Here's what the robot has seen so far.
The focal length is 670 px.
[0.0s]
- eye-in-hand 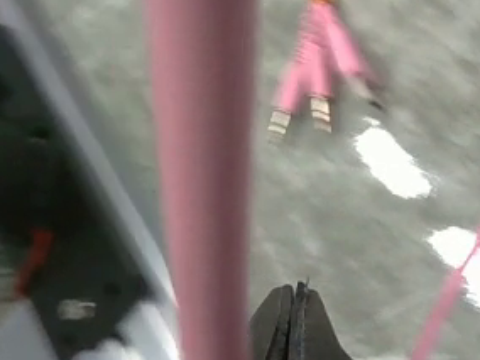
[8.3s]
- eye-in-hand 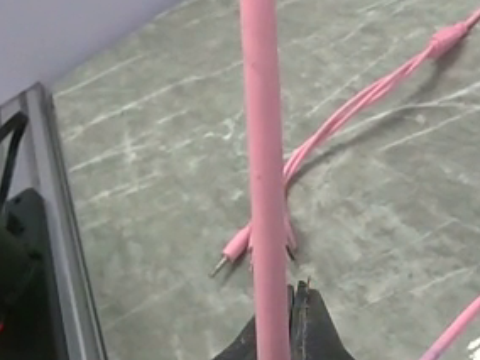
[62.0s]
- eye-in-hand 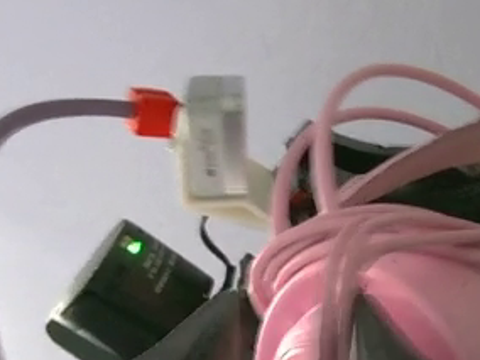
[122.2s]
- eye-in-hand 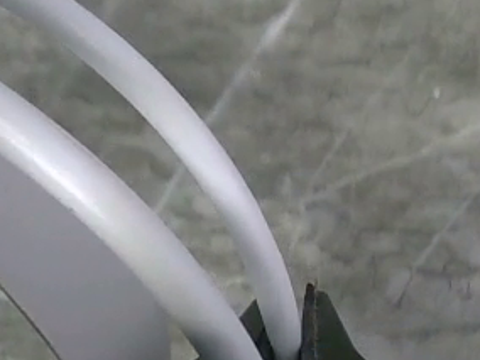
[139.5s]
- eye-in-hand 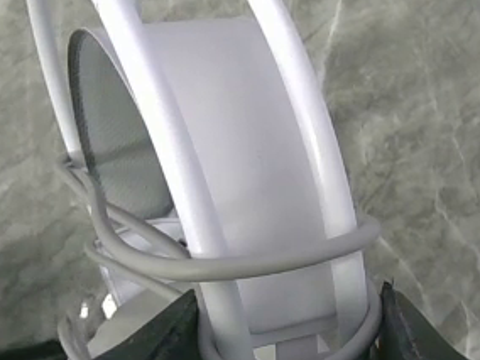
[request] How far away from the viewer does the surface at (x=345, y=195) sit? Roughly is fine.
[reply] 127 millimetres
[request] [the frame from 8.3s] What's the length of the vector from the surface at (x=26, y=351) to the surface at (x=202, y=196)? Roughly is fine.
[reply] 136 millimetres
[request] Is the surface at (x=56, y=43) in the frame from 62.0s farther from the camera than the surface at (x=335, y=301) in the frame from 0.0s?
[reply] Yes
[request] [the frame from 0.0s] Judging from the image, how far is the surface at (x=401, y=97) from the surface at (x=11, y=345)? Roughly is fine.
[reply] 258 millimetres
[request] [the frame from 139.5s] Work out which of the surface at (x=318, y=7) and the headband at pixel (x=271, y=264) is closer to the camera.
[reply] The headband at pixel (x=271, y=264)
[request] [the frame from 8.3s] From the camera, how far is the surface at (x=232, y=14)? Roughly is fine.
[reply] 597 millimetres
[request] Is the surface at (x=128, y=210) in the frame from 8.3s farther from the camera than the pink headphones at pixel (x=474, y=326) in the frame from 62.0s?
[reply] Yes
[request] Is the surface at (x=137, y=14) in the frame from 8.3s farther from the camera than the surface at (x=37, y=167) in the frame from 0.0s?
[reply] Yes
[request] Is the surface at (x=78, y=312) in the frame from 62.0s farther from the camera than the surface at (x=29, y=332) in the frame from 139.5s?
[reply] No
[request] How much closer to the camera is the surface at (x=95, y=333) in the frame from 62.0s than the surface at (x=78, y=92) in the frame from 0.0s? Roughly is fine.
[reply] 69 millimetres
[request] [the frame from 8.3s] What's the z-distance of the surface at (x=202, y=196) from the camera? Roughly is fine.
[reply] 428 millimetres
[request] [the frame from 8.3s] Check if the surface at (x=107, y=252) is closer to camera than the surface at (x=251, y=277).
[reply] No
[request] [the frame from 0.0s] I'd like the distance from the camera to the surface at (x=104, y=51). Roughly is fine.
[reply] 361 millimetres
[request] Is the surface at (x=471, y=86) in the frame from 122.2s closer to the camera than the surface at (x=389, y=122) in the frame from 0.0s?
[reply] Yes
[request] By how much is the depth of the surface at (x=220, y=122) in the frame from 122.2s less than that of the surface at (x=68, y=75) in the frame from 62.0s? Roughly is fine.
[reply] 519 millimetres
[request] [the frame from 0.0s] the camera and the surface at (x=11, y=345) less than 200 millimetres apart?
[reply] No
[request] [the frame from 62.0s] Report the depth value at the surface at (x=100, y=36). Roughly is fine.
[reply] 683 millimetres
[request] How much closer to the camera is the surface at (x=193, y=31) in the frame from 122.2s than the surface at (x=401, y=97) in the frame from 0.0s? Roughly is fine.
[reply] 59 millimetres
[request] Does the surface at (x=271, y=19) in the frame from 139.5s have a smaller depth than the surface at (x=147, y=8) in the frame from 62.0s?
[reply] Yes
